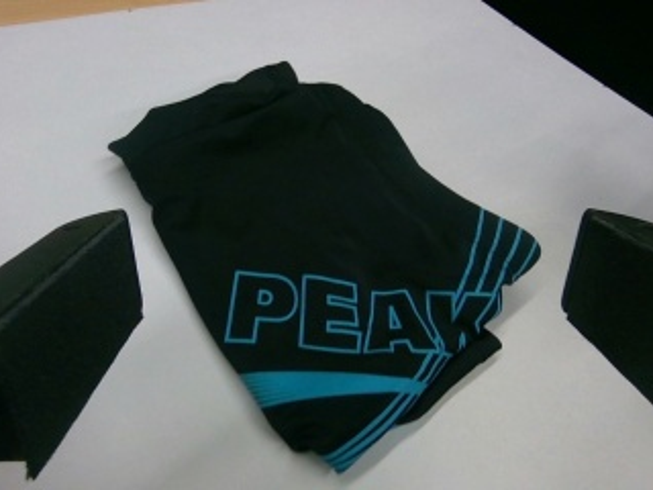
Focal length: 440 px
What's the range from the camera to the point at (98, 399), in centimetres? about 18.8cm
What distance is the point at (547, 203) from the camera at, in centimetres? about 33.7cm
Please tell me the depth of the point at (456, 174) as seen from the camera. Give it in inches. about 13.1in
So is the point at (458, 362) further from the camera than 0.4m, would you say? no
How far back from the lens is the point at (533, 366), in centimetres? about 24.6cm
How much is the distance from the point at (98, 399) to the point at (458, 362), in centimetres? about 16.8cm
